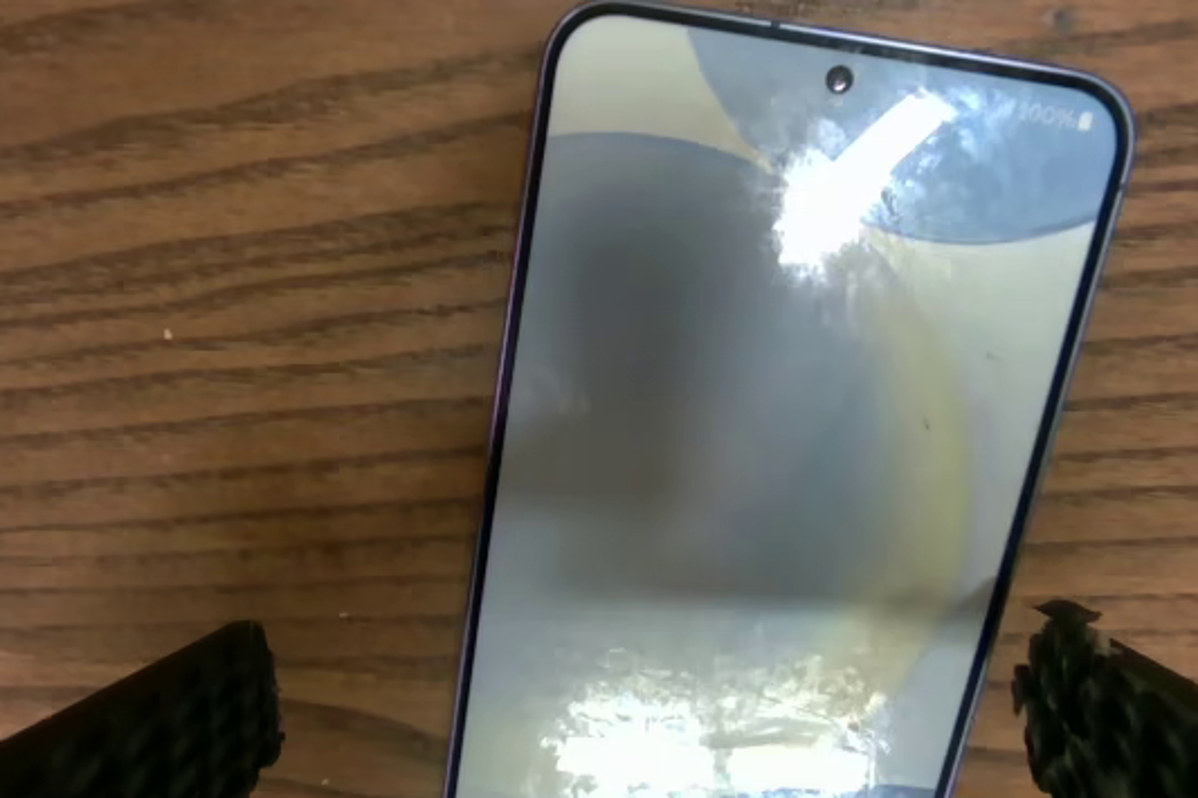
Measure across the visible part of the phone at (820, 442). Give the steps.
Real size ≈ 7.7 cm
Endpoints: (495, 398), (1042, 473)
Apparent size = √((1042 − 495)² + (473 − 398)²) = 552 px
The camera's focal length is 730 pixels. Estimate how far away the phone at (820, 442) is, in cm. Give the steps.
Distance = focal length × real size ÷ apparent size = 730 × 7.7 ÷ 552 = 10.2 cm
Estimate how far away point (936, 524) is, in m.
0.10
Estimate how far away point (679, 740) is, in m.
0.11
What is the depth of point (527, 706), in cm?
11.3
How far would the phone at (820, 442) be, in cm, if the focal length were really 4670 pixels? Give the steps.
Distance = focal length × real size ÷ apparent size = 4670 × 7.7 ÷ 552 = 65.1 cm
